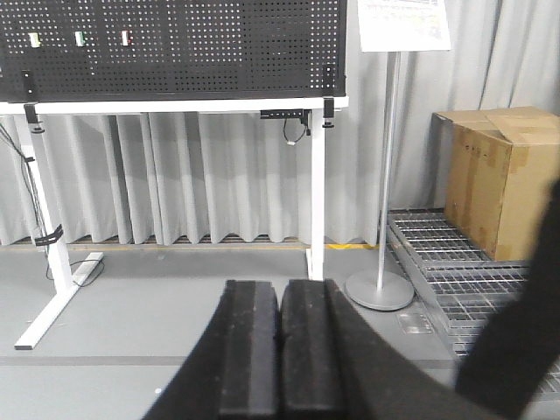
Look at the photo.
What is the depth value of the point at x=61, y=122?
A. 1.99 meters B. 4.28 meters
A. 1.99 meters
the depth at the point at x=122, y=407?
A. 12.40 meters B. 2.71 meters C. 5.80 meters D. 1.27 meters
D. 1.27 meters
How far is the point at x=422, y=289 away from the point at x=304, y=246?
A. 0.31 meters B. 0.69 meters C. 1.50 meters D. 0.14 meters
B. 0.69 meters
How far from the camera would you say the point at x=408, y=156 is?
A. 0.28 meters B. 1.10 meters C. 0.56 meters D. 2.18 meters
D. 2.18 meters
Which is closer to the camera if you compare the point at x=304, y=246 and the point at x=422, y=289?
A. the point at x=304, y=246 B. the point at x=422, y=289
B. the point at x=422, y=289
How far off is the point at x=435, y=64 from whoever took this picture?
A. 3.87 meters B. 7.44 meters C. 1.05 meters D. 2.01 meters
D. 2.01 meters
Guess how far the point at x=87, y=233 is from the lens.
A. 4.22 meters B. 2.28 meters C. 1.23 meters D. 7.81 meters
B. 2.28 meters
